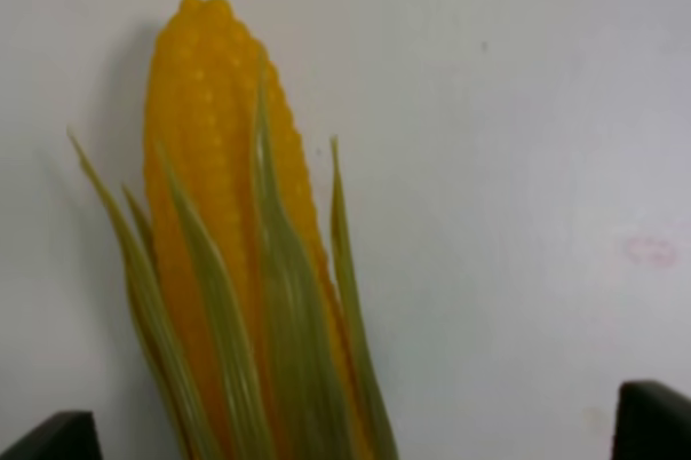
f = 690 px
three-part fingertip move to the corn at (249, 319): left 0.019 meters, up 0.013 meters and forward 0.020 meters
